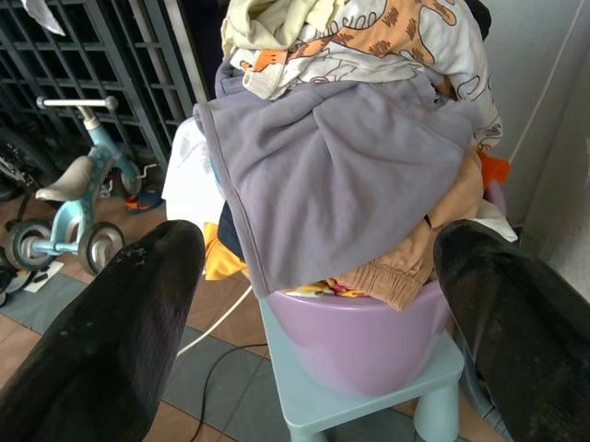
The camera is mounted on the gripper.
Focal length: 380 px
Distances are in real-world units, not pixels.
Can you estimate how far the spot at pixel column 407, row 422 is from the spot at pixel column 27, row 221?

49.1in

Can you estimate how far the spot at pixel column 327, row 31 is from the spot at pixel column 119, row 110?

50.8in

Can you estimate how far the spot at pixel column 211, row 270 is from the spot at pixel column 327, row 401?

13.8in

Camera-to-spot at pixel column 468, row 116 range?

13.0in

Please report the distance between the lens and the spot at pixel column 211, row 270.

14.4in

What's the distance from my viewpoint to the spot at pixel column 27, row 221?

47.2in

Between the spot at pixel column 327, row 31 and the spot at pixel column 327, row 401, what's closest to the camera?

the spot at pixel column 327, row 31

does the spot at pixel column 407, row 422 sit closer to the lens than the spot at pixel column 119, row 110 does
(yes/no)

yes

